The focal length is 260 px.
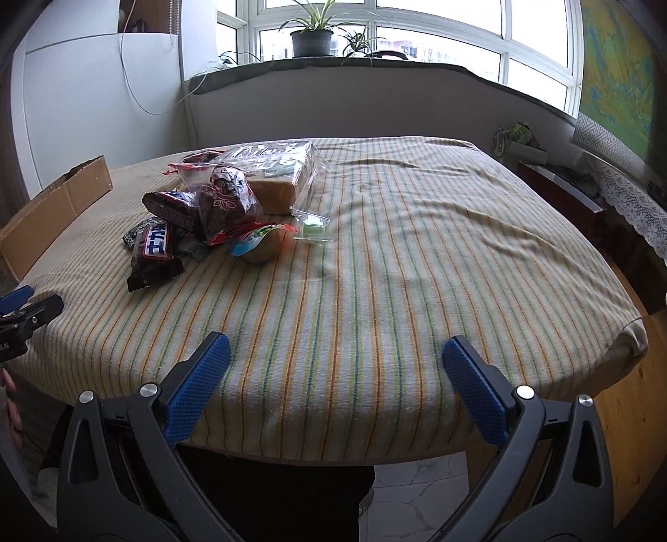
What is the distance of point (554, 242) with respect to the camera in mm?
157

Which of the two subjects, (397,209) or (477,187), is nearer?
(397,209)

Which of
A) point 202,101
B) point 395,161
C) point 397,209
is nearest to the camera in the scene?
point 397,209

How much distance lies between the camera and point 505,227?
17.5cm

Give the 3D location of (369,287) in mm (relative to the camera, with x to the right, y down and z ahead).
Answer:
(18, 13, 133)

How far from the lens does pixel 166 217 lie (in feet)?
0.517

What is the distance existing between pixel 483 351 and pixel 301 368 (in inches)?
3.27

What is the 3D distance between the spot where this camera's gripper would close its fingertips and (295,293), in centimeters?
3.0

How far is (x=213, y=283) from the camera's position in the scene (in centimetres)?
13.4

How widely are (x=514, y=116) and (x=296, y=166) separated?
0.905 m

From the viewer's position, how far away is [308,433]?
0.282ft

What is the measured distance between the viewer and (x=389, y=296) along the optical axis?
129 mm

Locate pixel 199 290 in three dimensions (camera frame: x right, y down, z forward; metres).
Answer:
(-0.076, 0.015, 0.130)

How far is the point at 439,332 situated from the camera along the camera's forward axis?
0.364ft

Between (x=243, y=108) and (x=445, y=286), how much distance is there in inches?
32.46

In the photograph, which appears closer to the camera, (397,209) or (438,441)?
(438,441)

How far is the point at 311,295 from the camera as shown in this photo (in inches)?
5.11

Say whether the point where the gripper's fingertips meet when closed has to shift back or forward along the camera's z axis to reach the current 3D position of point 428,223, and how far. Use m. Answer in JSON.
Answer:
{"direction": "forward", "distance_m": 0.051}

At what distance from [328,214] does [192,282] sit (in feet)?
0.351

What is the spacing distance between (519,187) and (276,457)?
35.3 cm

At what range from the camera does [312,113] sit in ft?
2.265

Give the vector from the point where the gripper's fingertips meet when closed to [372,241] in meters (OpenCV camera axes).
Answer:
(0.023, -0.051, 0.034)

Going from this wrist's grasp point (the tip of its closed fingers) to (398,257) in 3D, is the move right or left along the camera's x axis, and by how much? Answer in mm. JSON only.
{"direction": "right", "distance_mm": 37}

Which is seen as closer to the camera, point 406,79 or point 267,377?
point 267,377

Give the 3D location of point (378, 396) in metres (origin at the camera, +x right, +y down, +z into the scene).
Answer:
(0.017, 0.053, 0.091)

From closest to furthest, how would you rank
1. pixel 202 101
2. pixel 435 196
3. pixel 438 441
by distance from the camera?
pixel 438 441, pixel 435 196, pixel 202 101

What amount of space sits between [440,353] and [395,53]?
134.0cm
